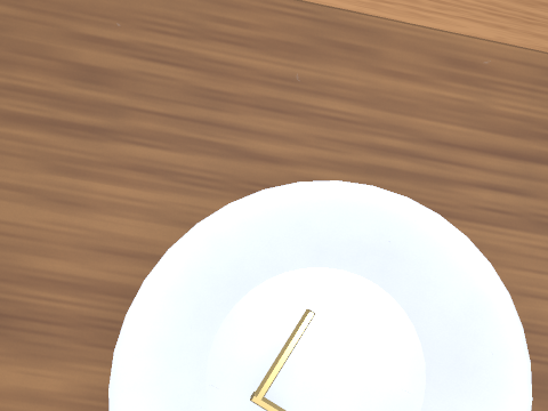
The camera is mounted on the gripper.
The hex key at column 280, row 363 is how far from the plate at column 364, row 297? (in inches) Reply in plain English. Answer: That's roughly 2.0 inches.
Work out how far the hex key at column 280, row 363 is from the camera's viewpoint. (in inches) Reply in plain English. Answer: About 7.5 inches.
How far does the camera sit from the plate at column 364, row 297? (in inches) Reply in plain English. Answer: I'd say 8.0 inches.
